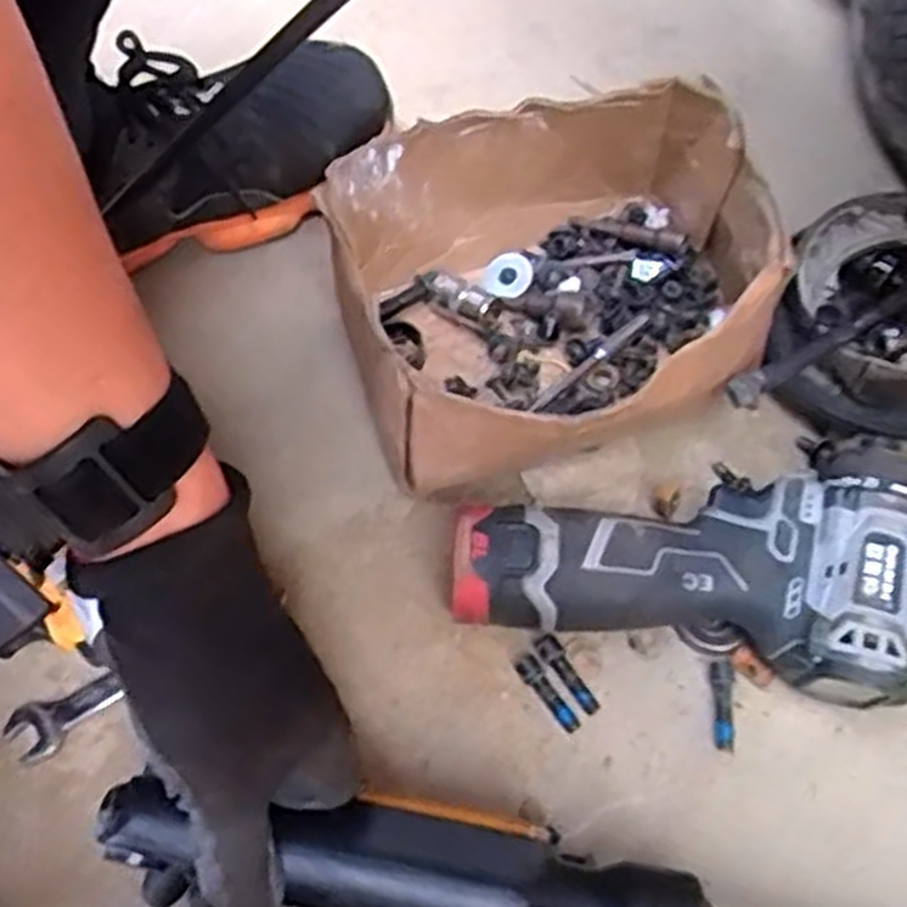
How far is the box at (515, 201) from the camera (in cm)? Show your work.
Edges: (345, 331), (775, 201)
True span ≈ 21.8 cm
Span in the image = √((775 - 345)² + (331 - 201)²) = 449 px
Focal length ≈ 950 px
Depth = focal length · true span / span in the image = 950 · 21.8 / 449 = 46.1 cm
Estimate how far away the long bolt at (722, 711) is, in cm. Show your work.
Edges: (720, 659), (726, 751)
True span ≈ 4.0 cm
Span in the image = √((726 - 720)² + (751 - 659)²) = 92 px
Depth = focal length · true span / span in the image = 950 · 4.0 / 92 = 41.3 cm
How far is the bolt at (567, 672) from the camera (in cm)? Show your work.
Edges: (541, 636), (593, 714)
True span ≈ 4.1 cm
Span in the image = √((593 - 541)² + (714 - 636)²) = 94 px
Depth = focal length · true span / span in the image = 950 · 4.1 / 94 = 41.4 cm
